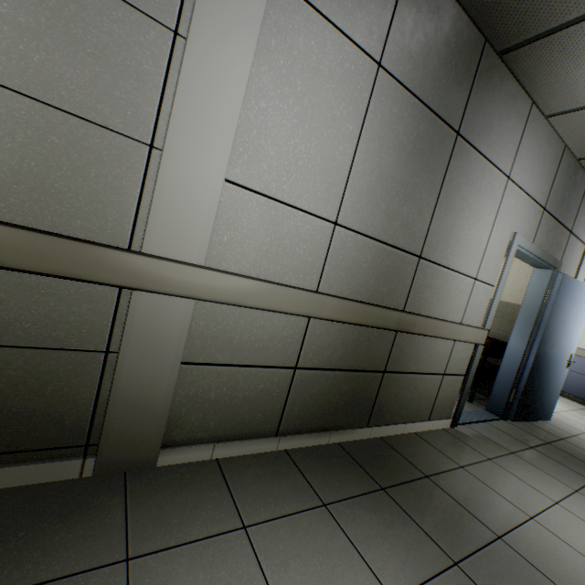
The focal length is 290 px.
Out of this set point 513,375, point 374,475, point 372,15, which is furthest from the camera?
point 513,375

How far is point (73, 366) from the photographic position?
4.40 ft

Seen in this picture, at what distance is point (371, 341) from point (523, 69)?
254 centimetres

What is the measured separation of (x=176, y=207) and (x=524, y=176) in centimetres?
334

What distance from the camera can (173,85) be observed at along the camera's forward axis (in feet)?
4.27

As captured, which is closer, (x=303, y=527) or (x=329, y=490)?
(x=303, y=527)

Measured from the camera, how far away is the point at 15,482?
1.31 m

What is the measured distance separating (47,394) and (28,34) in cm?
142

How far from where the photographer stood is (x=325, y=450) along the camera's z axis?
2.20 meters

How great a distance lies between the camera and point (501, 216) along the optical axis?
9.43ft

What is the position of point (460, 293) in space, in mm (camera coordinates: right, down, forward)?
(1608, 13, 2805)

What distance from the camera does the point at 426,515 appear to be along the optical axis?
1.80m

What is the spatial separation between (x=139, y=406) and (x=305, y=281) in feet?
3.79

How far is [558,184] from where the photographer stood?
3.33 metres

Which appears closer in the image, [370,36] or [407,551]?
[407,551]

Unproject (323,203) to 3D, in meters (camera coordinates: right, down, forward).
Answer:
(0.19, -0.56, 1.83)

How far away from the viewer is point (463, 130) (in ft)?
7.65

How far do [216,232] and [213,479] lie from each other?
4.49 ft

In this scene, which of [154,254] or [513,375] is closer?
[154,254]

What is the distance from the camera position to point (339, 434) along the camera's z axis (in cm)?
234

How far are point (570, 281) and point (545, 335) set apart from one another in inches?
30.2

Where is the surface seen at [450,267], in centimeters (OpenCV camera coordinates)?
(142, -23, 263)

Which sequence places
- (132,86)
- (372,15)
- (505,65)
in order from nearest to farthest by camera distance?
(132,86), (372,15), (505,65)
